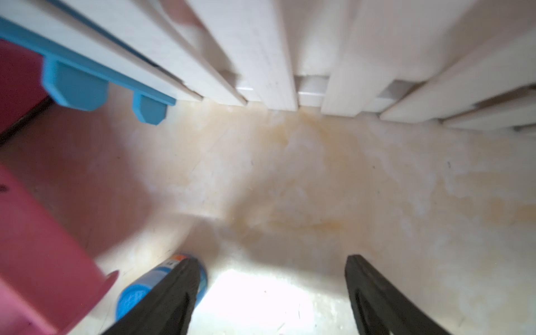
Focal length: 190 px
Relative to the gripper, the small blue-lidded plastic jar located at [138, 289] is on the left.
